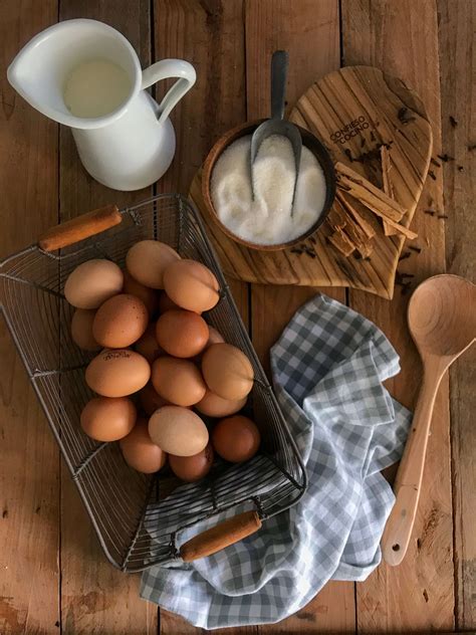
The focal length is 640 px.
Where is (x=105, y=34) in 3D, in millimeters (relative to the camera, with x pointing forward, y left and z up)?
(597, 123, 263)

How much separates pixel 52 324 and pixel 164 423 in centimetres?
20

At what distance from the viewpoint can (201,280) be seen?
0.61m

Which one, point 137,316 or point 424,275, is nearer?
point 137,316

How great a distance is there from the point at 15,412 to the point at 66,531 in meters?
0.15

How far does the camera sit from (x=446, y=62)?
0.78m

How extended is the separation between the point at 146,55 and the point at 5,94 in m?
0.17

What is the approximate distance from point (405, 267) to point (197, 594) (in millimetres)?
432

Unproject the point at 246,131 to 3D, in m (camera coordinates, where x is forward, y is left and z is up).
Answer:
(0.71, -0.01, 0.20)

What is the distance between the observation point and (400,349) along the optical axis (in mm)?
741

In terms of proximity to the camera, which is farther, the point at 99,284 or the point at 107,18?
the point at 107,18

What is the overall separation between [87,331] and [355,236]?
1.02 ft

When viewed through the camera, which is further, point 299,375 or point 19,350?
point 299,375

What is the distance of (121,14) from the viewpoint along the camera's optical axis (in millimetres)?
768

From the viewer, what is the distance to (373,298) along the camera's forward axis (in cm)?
75

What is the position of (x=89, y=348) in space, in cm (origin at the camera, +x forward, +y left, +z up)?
(68, 16, -3)

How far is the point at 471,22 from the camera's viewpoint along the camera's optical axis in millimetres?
780

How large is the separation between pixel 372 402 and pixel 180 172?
1.12ft

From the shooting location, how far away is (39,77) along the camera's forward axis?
1.97 ft

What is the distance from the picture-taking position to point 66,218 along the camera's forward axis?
0.75m

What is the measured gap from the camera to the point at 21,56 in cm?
58
